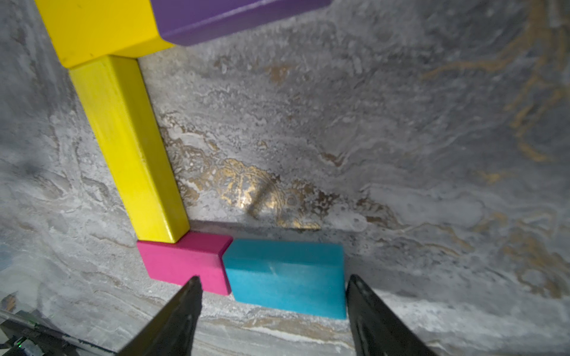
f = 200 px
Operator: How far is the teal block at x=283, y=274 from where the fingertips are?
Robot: 0.3 in
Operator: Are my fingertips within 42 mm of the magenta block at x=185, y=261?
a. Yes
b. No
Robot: b
